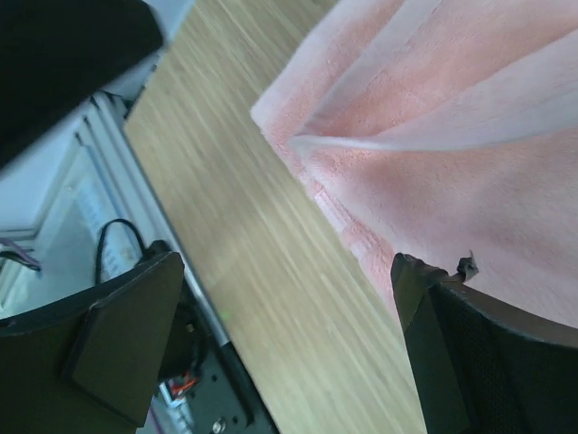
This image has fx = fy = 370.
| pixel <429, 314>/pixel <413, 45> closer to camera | Pixel <429, 314> |
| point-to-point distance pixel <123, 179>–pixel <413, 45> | 33.8 cm |
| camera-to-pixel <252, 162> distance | 31.3 cm |
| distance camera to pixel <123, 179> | 42.5 cm |
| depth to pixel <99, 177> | 45.9 cm |
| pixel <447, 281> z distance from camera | 11.4 cm |
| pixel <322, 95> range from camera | 26.7 cm |
